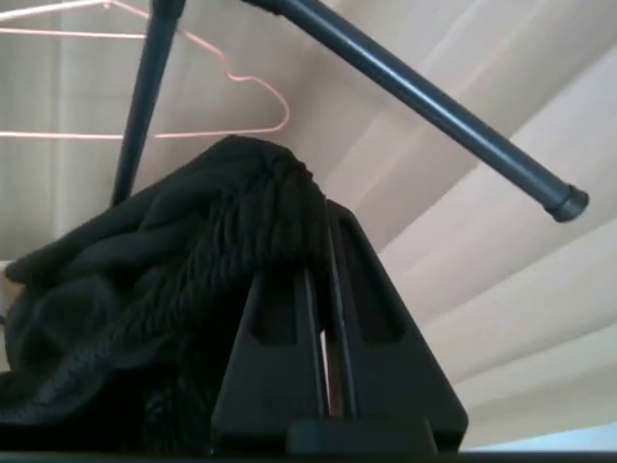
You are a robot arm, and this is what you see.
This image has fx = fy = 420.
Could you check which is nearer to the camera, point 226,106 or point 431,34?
point 431,34
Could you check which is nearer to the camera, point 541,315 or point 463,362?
point 541,315
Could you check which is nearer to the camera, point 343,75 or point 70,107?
point 343,75
